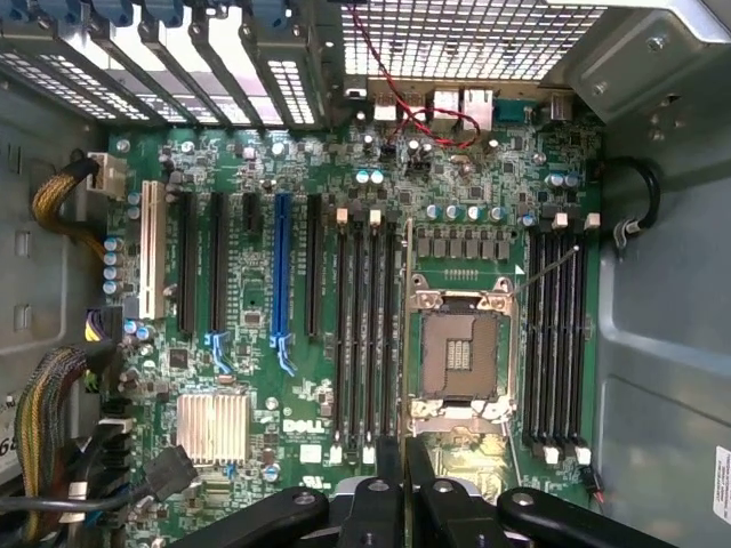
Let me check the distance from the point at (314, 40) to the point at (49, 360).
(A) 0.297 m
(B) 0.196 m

B

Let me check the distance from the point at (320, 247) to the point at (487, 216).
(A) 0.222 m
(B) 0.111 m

B

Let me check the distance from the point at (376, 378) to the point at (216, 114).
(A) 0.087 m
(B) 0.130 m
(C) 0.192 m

C

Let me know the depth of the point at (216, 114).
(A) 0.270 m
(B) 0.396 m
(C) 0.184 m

A

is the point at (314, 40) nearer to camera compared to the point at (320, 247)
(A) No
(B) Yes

B

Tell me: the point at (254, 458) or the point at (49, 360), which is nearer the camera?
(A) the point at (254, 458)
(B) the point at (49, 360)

B

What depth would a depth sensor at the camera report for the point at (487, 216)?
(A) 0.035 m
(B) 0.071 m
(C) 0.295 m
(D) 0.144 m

C

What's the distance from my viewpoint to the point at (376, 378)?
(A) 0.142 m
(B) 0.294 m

B

